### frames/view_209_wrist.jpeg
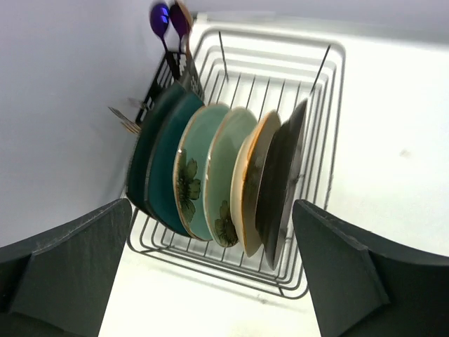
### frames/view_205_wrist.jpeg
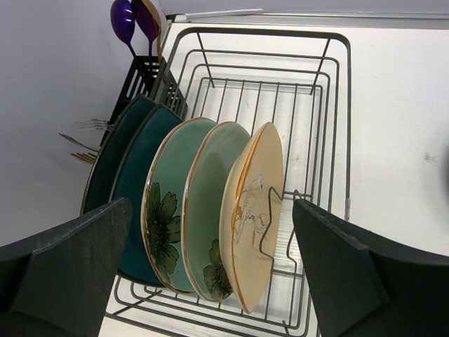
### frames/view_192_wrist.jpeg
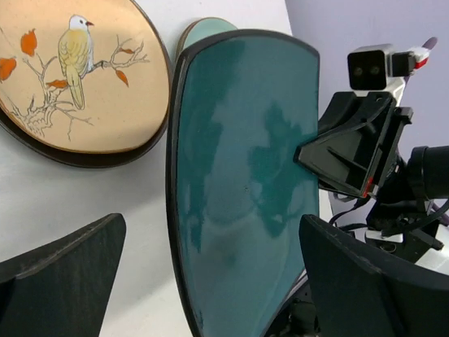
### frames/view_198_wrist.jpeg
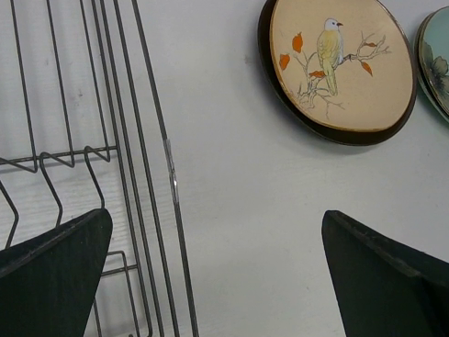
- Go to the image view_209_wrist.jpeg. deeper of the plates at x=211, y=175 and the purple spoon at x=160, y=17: The purple spoon
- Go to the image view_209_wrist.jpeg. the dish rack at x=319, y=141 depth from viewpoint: 51 centimetres
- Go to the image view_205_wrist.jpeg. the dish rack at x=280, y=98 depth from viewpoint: 48 centimetres
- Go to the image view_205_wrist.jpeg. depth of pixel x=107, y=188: 24 centimetres
